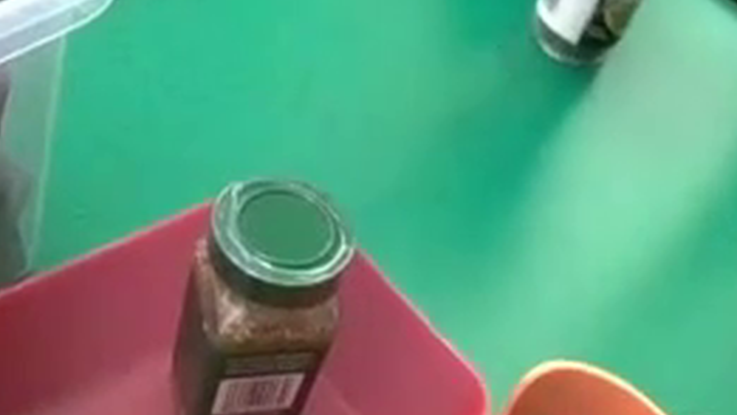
> Does the spot at pixel (244, 272) sit beyond the 4 inches mark from the camera?
A: No B: Yes
B
> I'd like the distance from the camera to the spot at pixel (650, 272).
A: 28.7 inches B: 19.0 inches
B
> Tell me how far into the scene the spot at pixel (597, 331) sits, measured from the camera.
A: 17.5 inches B: 50.3 inches C: 29.7 inches
A
> What's the camera's distance to the spot at pixel (399, 119)?
A: 9.1 inches B: 6.2 inches C: 13.5 inches D: 20.1 inches
D
> Camera distance of the spot at pixel (540, 280)?
A: 11.1 inches B: 4.3 inches C: 18.0 inches D: 6.9 inches
C
> Now find how far the spot at pixel (399, 119) is from the spot at pixel (241, 60).
A: 3.6 inches B: 7.1 inches
A
